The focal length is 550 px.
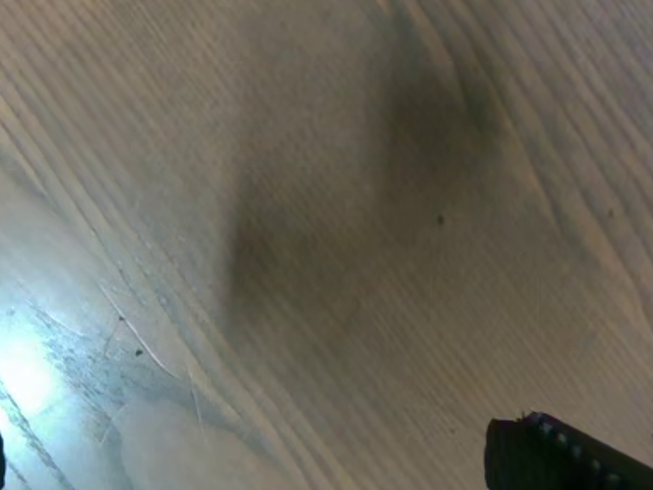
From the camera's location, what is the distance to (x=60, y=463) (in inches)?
9.00

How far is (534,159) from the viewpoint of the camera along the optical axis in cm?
29.3

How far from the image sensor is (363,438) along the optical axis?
0.27 m

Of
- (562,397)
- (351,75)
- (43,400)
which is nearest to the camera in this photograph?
(43,400)

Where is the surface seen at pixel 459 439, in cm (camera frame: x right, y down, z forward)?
(6.3, 9.5, 27.8)

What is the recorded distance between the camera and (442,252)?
0.28 metres

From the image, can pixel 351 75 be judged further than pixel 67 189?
Yes

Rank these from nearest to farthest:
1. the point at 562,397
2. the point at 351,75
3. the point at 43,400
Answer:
the point at 43,400 < the point at 351,75 < the point at 562,397

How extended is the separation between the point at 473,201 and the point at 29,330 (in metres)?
0.22

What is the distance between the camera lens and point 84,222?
0.773ft

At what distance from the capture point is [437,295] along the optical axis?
0.28m

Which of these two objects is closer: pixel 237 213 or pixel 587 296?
pixel 237 213

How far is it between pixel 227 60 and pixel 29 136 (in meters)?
0.10

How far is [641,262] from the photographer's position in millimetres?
306

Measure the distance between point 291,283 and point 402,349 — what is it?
0.06m

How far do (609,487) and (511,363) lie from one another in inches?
8.64

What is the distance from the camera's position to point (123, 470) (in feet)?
0.77

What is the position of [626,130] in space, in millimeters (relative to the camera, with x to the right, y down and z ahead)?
(151, -58, 307)

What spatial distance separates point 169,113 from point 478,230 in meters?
0.16

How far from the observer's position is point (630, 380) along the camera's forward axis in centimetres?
30.2

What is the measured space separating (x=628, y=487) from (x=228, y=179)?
0.682 feet

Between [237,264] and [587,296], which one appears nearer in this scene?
[237,264]

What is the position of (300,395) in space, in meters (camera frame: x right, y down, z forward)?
(-0.013, 0.071, 0.258)
